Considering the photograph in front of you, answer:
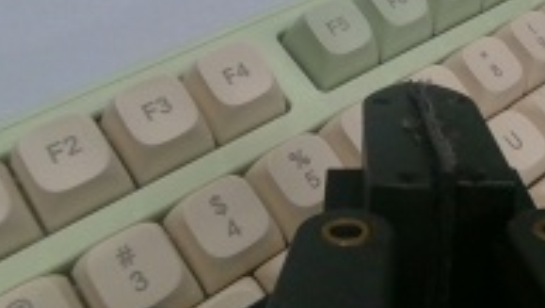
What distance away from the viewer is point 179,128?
12.5 cm

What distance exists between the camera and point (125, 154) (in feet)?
0.41

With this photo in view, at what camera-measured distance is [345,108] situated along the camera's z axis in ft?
0.44

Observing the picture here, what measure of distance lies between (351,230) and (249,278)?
4.7 cm

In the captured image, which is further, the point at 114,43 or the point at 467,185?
the point at 114,43

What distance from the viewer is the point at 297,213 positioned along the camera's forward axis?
0.12 metres

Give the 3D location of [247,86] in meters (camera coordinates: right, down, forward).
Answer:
(-0.005, -0.015, 0.132)

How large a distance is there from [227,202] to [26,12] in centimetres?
11.1

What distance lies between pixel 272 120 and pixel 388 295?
0.08 metres

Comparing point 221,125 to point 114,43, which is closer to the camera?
point 221,125

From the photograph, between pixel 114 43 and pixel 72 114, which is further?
pixel 114 43

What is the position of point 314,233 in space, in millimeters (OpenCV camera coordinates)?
(5, 9, 73)

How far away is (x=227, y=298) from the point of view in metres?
0.11

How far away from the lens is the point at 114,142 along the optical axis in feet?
0.41

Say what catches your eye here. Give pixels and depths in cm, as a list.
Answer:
- keyboard (176,108): 12.7 cm

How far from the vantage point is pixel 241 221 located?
118 millimetres

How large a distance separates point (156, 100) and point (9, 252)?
0.04 meters

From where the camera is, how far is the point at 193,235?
0.12 meters
